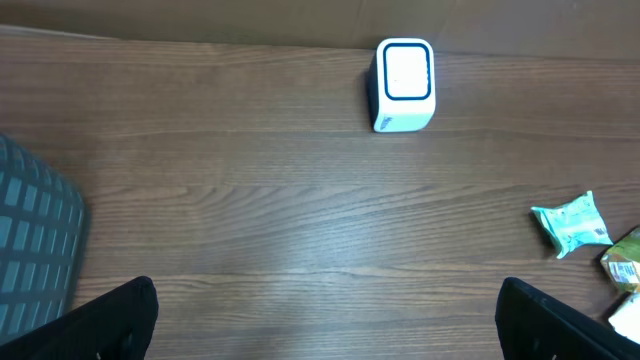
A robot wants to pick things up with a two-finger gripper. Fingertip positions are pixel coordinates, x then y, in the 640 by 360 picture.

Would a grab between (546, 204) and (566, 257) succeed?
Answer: Yes

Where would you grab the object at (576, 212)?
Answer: [[554, 200], [578, 252]]

